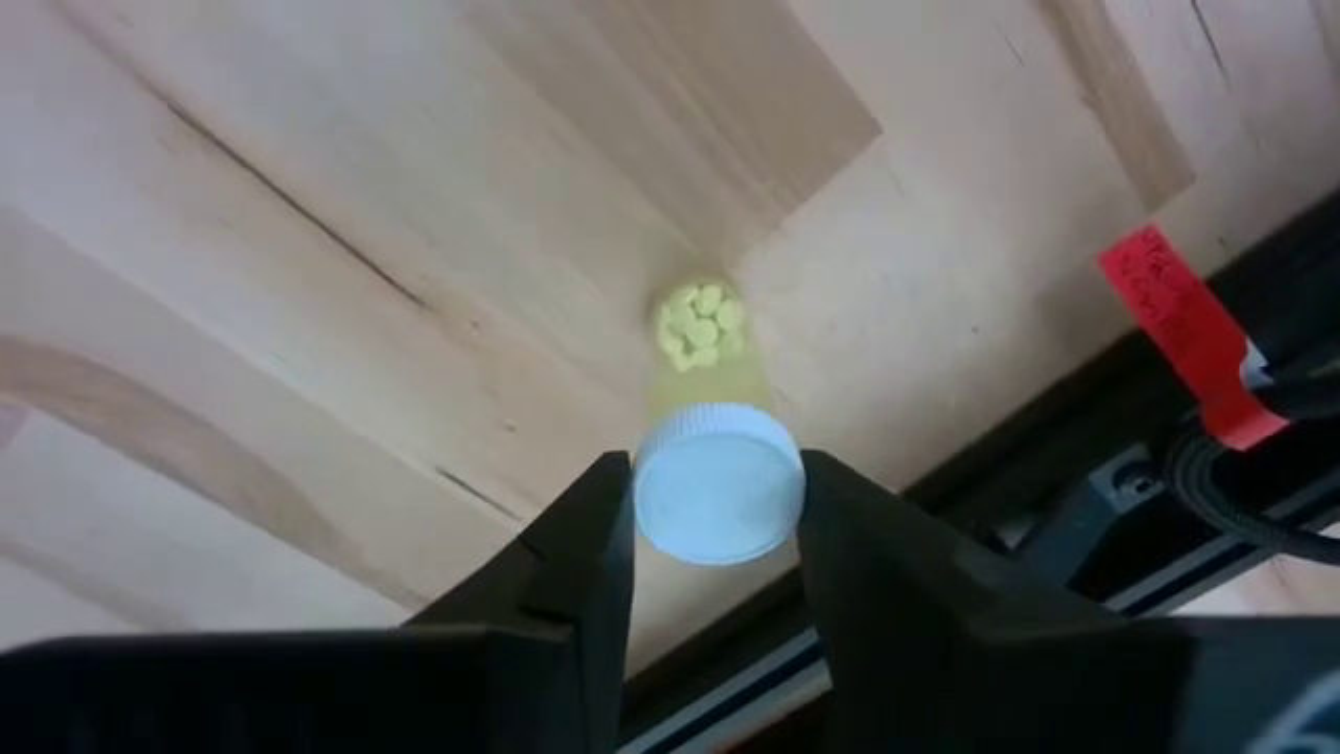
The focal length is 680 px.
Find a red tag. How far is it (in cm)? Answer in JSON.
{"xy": [1173, 304], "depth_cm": 13.7}
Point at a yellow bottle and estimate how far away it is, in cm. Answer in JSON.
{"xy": [706, 338], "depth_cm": 15.6}
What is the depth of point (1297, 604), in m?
0.201
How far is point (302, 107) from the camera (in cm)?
13.3
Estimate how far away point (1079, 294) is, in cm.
15.8
